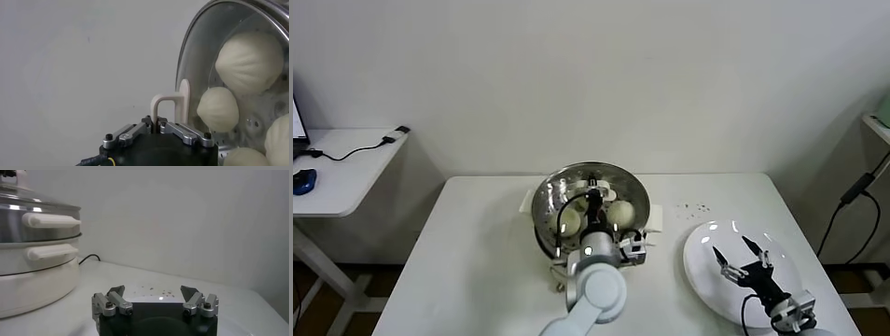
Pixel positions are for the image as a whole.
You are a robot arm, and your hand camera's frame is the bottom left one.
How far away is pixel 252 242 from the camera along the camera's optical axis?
48.0 cm

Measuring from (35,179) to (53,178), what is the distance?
0.11 metres

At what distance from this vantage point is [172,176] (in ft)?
1.69

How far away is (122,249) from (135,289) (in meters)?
0.24

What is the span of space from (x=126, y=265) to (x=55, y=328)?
38.9 centimetres

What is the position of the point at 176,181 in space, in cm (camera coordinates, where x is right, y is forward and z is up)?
(10.5, 51.4, 25.2)

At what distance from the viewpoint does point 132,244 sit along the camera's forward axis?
2.006 feet

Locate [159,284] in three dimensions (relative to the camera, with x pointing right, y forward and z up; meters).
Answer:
(0.044, 0.487, -0.102)

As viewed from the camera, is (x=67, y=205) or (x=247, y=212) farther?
(x=247, y=212)

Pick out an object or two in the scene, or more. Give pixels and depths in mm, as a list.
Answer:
- covered steamer (39, 263): 282 mm

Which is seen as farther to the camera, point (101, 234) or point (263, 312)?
point (101, 234)

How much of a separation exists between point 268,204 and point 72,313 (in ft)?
2.01

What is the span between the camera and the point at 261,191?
1.469 ft

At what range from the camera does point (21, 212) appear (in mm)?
241

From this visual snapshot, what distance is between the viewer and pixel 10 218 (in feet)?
0.77

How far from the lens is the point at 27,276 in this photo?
0.899 feet

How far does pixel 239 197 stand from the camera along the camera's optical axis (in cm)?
46.8
